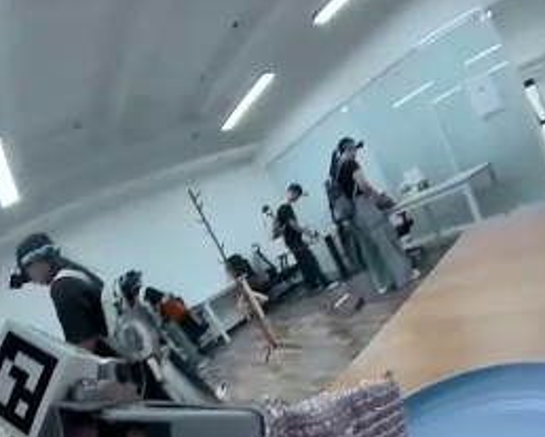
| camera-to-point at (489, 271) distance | 17.9 inches. |
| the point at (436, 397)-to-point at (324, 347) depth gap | 86.0 inches. |
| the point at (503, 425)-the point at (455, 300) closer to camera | The point at (503, 425). |
